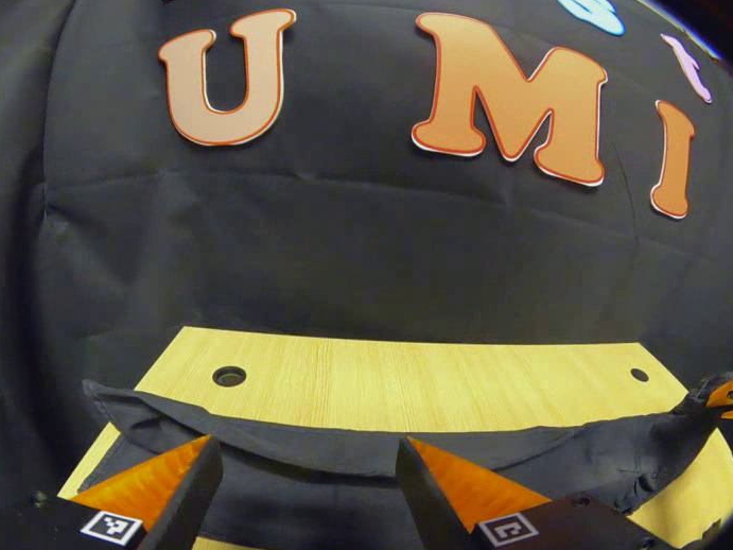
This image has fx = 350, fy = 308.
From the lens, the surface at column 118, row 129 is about 19.5 inches away.
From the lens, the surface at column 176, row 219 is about 23.1 inches away.
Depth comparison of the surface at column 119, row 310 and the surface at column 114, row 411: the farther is the surface at column 119, row 310.
